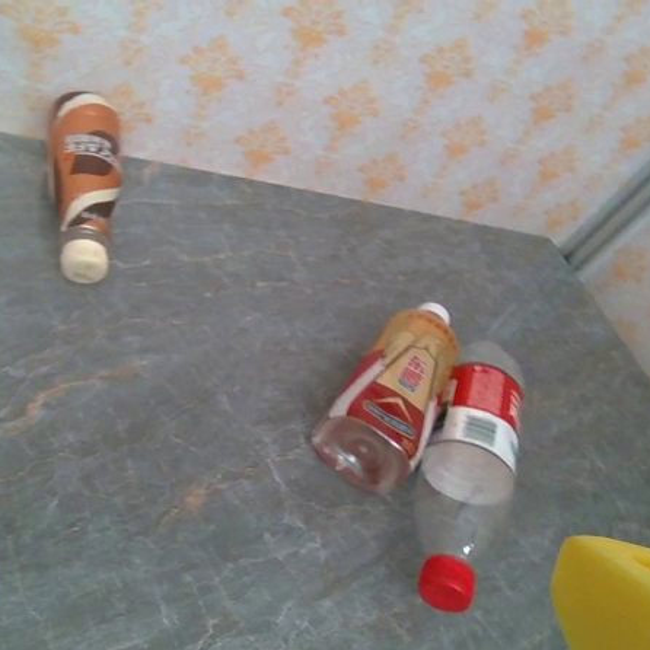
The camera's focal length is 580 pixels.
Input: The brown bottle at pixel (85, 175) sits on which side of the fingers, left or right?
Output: left
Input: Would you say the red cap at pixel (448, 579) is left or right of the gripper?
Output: right
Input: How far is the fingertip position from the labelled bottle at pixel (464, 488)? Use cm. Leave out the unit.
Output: 31.9
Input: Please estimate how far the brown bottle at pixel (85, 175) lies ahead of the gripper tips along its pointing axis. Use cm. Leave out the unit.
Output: 36.8
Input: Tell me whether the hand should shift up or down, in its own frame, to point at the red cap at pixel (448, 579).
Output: down
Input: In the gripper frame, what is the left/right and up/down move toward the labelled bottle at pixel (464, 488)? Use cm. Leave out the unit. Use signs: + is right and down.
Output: [13.0, 17.5]
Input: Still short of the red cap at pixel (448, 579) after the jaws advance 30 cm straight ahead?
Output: no
